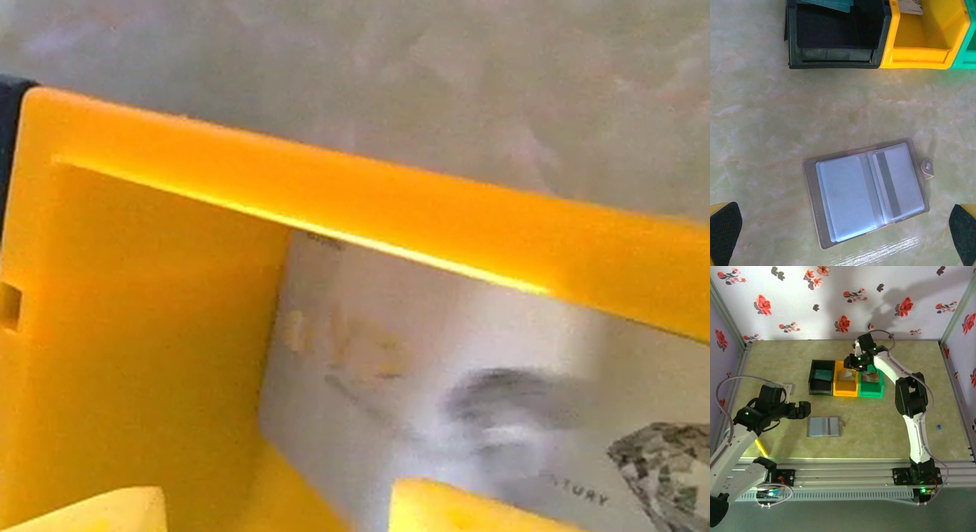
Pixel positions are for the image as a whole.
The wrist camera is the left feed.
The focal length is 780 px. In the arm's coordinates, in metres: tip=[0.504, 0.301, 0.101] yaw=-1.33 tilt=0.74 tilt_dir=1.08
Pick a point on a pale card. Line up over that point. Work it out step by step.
Pale card: at (558, 415)
Where the gripper would land: (478, 412)
Gap right in the picture ≈ 0.016 m
Gap up in the picture ≈ 0.001 m
Picture right, in the arm's axes = (cos(yaw), sin(yaw)) = (cos(-1.33), sin(-1.33)) = (0.238, -0.971)
Picture up, in the arm's axes = (-sin(yaw), cos(yaw)) = (0.971, 0.238)
Move = gap right × picture right + gap up × picture up = 0.016 × (0.238, -0.971) + 0.001 × (0.971, 0.238) = (0.005, -0.015) m
New position = tip + move = (0.504, 0.301) + (0.005, -0.015) = (0.509, 0.286) m
Distance to move = √(0.005² + (-0.015)²) = 0.016 m
Lined up before moving (within 0.02 m)? 0.016 < 0.02, so yes
